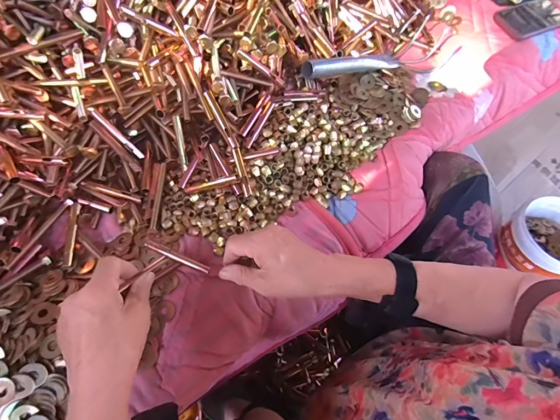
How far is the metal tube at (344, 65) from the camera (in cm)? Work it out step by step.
Opposite edges: (300, 72), (398, 61)
Physical size ≈ 16.0 cm
Size in pixels = √((398 - 300)² + (72 - 61)²) = 99 px
Focal length ≈ 310 px
Distance from the camera = focal length · physical size / size in pixels = 310 · 16.0 / 99 = 50.1 cm
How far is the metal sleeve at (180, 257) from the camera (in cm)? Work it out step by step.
Opposite edges: (145, 242), (209, 272)
Physical size ≈ 8.8 cm
Size in pixels = √((209 - 145)² + (272 - 242)²) = 71 px
Distance from the camera = focal length · physical size / size in pixels = 310 · 8.8 / 71 = 38.4 cm
